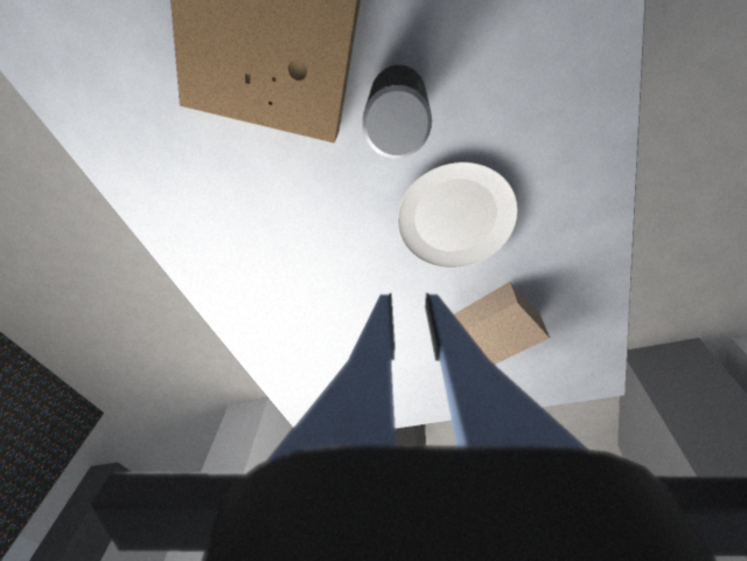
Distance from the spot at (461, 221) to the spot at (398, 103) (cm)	23.8
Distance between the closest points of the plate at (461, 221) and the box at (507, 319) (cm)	6.8
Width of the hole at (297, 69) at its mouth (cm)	2.0
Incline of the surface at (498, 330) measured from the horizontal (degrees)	0
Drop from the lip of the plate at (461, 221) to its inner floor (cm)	0.9
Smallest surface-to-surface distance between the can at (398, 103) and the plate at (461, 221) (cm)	6.5
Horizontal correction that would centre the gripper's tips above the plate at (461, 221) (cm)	19.9
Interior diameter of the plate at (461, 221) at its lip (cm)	16.3
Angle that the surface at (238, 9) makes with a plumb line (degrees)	90
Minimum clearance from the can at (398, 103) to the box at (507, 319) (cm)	29.5
